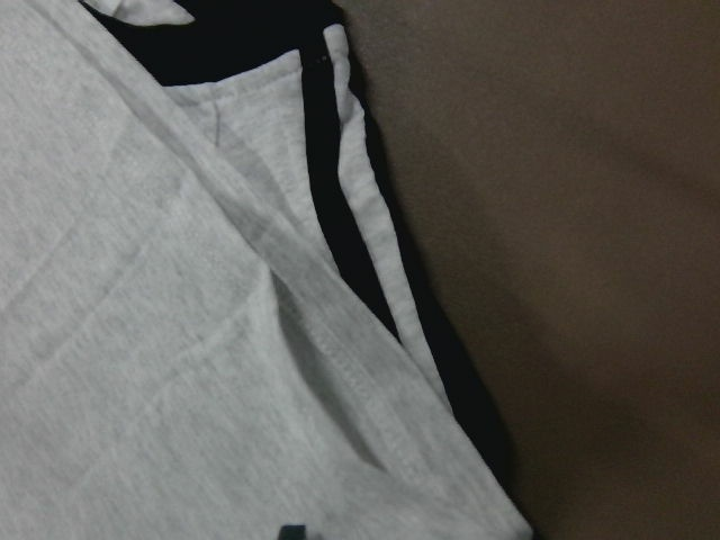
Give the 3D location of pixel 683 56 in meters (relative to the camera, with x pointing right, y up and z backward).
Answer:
(0.089, 0.058, -0.143)

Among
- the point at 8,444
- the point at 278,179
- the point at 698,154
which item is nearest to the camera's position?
the point at 698,154

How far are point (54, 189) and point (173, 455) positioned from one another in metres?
0.10

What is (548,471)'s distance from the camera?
14.7cm

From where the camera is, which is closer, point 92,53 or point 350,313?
point 350,313

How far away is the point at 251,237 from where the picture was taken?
6.69 inches

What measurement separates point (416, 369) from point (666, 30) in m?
0.12

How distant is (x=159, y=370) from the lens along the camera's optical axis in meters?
0.18

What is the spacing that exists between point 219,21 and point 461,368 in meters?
0.14

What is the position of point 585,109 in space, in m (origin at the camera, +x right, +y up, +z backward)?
(0.064, 0.045, -0.148)

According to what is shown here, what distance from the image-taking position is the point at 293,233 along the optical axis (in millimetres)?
166

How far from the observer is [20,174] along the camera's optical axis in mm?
193

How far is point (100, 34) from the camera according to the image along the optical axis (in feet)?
0.61

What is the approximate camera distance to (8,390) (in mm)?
191

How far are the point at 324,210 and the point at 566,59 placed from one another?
0.08m

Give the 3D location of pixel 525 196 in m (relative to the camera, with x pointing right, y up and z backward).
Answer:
(0.048, 0.021, -0.151)

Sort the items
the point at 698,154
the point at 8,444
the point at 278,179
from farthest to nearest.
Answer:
1. the point at 8,444
2. the point at 278,179
3. the point at 698,154

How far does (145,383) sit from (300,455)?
0.06 meters

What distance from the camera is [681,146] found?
142 millimetres

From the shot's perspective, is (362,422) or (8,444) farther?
(8,444)

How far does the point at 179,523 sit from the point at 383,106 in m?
0.15

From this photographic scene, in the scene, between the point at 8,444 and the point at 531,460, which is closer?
the point at 531,460

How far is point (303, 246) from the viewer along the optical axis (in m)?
0.17
